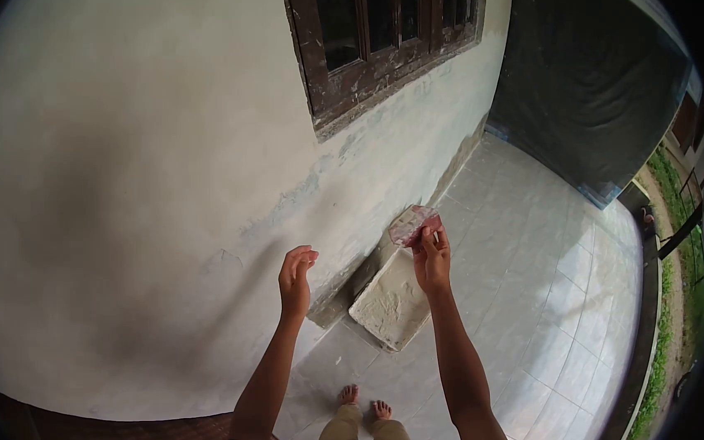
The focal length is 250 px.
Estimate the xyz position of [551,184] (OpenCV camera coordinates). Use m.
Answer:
(2.034, -0.352, 1.971)

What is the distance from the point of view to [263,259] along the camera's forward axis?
0.526 m

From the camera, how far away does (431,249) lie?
0.461 m

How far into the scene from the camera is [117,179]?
232mm

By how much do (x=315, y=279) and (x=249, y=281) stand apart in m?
0.314

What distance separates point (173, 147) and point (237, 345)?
633mm

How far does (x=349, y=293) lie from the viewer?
1.278 metres

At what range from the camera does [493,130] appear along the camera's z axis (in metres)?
2.232

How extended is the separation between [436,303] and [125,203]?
54.0 centimetres

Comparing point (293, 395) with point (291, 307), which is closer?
point (291, 307)

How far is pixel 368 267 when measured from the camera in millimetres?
1255

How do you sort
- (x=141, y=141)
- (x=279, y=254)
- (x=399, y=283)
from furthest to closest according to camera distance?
1. (x=399, y=283)
2. (x=279, y=254)
3. (x=141, y=141)

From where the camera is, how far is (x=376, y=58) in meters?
0.503

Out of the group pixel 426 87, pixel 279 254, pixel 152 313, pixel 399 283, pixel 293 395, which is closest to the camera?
pixel 152 313

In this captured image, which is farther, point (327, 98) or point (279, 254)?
point (279, 254)

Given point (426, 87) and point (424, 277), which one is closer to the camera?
point (424, 277)

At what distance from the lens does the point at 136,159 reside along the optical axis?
23.6cm

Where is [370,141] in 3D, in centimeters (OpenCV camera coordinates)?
(4.6, -19.4, 60.8)

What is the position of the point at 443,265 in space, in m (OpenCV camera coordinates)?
(0.176, 0.087, 0.457)

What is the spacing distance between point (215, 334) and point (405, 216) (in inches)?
21.10

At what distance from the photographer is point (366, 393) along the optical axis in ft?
3.788

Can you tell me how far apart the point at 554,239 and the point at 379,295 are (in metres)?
1.735

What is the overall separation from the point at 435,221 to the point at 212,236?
400 mm
